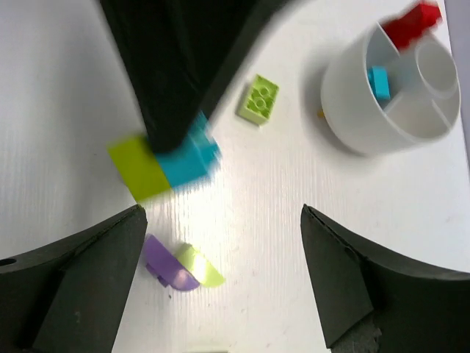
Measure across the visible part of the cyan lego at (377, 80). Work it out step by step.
Actual size ≈ 3.5 cm
Edge pixels: (376, 66), (380, 98)
Size in the image = √((380 - 376)² + (98 - 66)²) = 32 px
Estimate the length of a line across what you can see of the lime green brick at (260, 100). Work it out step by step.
Actual size ≈ 5.2 cm
Edge pixels: (250, 121), (270, 81)
Size in the image = √((270 - 250)² + (121 - 81)²) = 45 px
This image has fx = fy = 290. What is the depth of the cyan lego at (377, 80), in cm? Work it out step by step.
Distance = focal length × actual size / size in the image = 290 × 3.5 / 32 = 31.7 cm
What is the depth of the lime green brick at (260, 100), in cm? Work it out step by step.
Distance = focal length × actual size / size in the image = 290 × 5.2 / 45 = 33.5 cm
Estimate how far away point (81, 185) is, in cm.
26.7
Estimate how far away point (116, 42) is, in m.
0.101
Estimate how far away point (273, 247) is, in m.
0.326
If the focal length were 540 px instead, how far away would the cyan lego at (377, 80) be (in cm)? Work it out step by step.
Distance = focal length × actual size / size in the image = 540 × 3.5 / 32 = 59.1 cm
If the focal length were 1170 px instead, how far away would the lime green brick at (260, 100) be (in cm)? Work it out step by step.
Distance = focal length × actual size / size in the image = 1170 × 5.2 / 45 = 135.2 cm
